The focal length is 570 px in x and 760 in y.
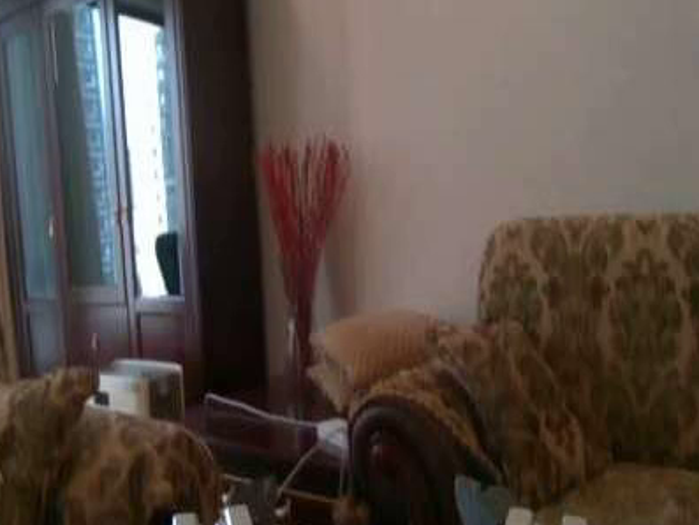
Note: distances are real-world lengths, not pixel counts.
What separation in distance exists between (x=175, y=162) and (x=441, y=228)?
3.700ft

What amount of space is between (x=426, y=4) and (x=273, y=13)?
0.77 m

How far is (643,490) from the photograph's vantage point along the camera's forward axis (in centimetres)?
138.3

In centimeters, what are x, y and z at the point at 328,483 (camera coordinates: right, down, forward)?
(-5.8, 45.7, 155.4)

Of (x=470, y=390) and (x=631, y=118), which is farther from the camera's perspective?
(x=631, y=118)

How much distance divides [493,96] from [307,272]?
0.90 m

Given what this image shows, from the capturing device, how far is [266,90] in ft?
8.89

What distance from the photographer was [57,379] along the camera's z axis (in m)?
1.19

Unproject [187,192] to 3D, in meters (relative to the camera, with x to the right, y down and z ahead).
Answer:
(-0.679, -0.217, 2.399)

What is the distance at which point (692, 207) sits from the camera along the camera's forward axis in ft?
5.97

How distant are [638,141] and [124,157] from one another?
2100 mm

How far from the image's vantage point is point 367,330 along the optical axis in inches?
77.40

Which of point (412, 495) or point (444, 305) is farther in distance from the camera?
point (444, 305)

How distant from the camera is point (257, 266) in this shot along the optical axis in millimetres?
2730

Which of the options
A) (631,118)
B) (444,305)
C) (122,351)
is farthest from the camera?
(122,351)

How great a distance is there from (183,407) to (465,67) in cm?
146.4

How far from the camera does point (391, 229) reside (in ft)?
7.81

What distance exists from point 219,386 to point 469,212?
47.28 inches

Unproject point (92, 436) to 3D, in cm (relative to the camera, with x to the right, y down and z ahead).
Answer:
(-54.1, 27.3, 117.1)

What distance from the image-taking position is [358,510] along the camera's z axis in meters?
1.43

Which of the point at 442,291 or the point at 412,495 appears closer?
the point at 412,495

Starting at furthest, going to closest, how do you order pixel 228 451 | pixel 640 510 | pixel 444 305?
pixel 444 305 > pixel 228 451 > pixel 640 510

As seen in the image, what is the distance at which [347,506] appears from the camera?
1.45 metres
